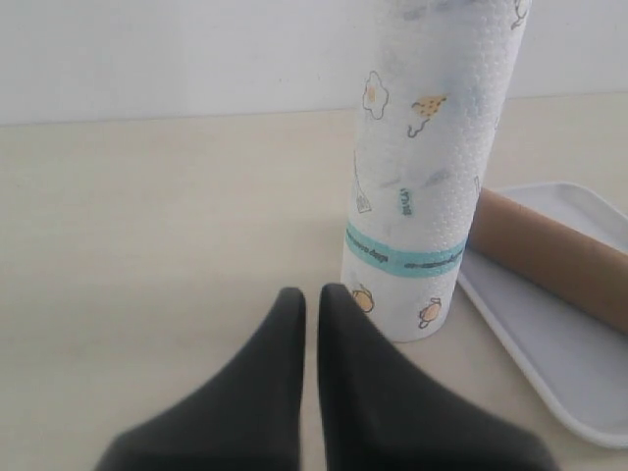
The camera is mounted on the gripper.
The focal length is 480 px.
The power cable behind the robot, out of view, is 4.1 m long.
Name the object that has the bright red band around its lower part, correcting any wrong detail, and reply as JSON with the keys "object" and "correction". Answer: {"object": "paper towel roll", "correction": "The band is teal, not red."}
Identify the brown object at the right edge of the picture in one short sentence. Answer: It is a brown cylinder that looks like a cardboard tube.
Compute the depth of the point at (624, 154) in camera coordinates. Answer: Roughly 582 millimetres.
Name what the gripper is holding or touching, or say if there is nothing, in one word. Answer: Nothing
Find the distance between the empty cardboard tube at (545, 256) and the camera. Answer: Roughly 362 millimetres.
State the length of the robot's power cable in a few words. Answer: 4.1 m long
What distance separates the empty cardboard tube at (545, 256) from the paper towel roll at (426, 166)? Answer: Roughly 159 millimetres.
